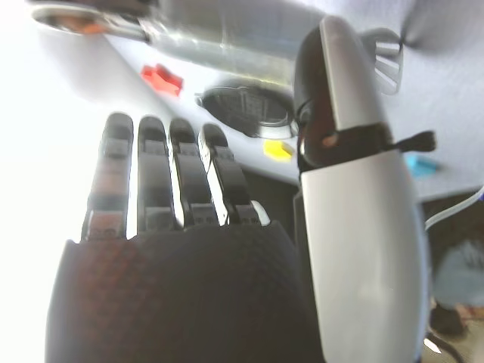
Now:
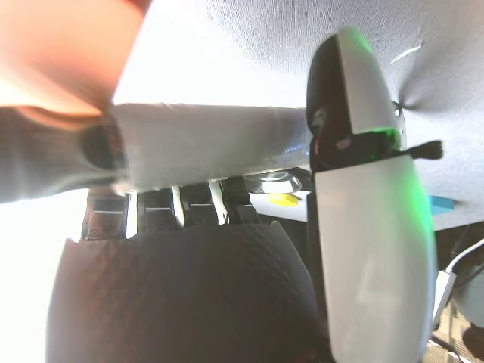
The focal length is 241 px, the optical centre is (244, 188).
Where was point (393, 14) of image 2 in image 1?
out of view
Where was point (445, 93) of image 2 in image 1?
[443, 32]
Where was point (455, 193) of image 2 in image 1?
[440, 155]
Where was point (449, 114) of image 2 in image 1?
[444, 58]
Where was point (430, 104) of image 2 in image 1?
[428, 44]
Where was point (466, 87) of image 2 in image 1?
[462, 27]
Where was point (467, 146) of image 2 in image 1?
[456, 98]
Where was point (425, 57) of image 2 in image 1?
out of view
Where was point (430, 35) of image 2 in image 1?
out of view
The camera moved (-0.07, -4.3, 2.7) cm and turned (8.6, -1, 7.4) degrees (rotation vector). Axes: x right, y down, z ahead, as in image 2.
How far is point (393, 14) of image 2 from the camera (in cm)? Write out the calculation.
Match in image 1: out of view, so can't triangulate
Depth by eye ≈ 11.4 cm
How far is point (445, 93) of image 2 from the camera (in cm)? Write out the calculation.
Match in image 1: (443, 32)
Lens distortion: too large to triangulate
Depth by eye ≈ 15.5 cm
